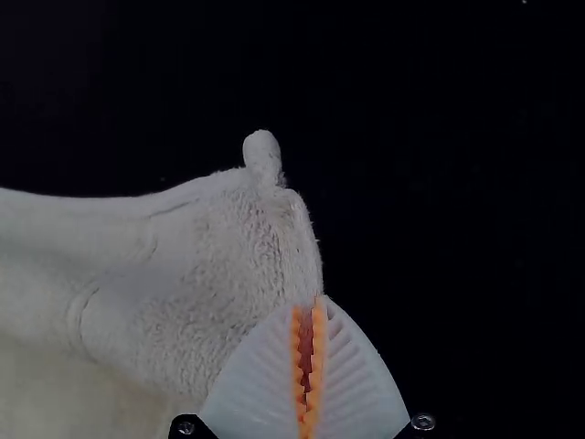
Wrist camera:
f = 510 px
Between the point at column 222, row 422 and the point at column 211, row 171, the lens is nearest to the point at column 222, row 422.
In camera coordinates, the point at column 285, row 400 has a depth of 0.097 m.
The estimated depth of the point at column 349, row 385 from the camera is 0.101 m.
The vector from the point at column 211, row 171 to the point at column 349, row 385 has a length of 0.178 m.
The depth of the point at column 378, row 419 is 0.093 m.
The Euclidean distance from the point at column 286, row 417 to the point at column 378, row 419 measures 0.018 m.
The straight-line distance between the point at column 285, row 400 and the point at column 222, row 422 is 0.014 m.
